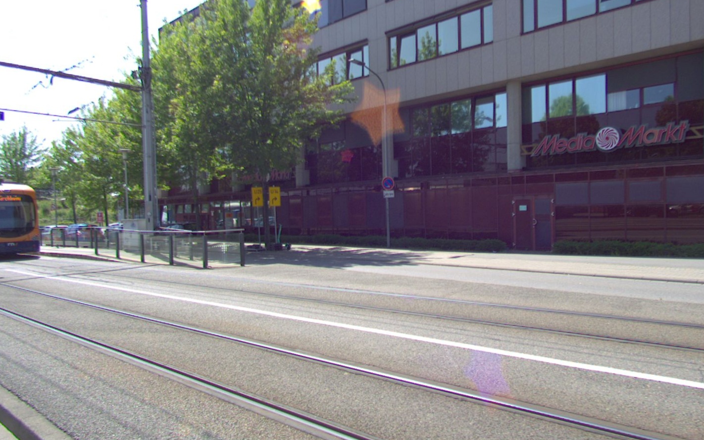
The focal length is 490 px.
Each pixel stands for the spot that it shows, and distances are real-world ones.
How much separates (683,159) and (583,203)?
390 centimetres

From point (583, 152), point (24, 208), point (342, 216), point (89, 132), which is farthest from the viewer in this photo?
point (89, 132)

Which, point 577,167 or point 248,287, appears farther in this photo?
point 577,167

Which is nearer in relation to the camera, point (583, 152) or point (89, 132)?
point (583, 152)

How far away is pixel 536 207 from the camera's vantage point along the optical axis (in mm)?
19636

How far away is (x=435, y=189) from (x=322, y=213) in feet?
25.5

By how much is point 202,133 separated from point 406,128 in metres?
11.1

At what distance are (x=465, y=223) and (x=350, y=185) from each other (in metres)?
9.80

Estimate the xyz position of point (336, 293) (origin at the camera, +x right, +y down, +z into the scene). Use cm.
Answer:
(-26, 126, 868)

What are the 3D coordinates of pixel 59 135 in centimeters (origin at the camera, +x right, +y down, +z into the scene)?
(-2098, -594, 3651)

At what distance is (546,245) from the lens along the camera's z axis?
19.4m

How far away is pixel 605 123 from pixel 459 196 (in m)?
6.58

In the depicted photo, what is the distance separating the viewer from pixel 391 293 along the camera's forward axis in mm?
8181

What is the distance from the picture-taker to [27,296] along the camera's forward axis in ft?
33.4

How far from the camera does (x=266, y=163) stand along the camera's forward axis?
2358 cm

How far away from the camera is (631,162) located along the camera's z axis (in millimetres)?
19075

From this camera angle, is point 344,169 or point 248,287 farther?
point 344,169

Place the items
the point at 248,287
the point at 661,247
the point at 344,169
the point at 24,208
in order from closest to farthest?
the point at 248,287, the point at 661,247, the point at 24,208, the point at 344,169

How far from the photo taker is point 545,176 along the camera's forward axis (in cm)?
1933

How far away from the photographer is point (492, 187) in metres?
20.9

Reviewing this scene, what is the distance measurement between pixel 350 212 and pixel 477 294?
19.1m

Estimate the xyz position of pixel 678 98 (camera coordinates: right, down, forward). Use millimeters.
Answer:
(12123, -4402, 17845)

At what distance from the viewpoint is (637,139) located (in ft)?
60.0
